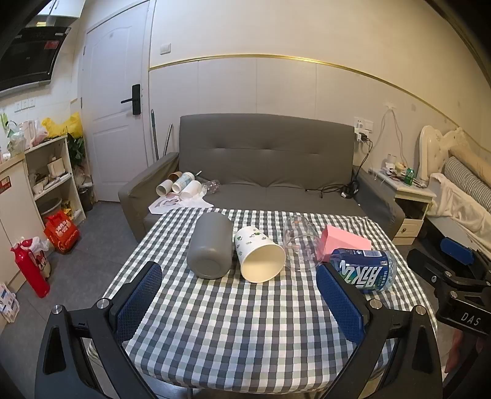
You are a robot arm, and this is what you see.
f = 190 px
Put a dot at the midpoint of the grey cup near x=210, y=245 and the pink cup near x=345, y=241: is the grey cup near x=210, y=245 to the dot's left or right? Left.
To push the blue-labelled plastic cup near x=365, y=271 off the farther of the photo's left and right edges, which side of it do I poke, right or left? Right.
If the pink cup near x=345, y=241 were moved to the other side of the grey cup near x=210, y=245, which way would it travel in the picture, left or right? Left.
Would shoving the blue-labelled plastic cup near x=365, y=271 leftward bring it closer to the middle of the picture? Yes.
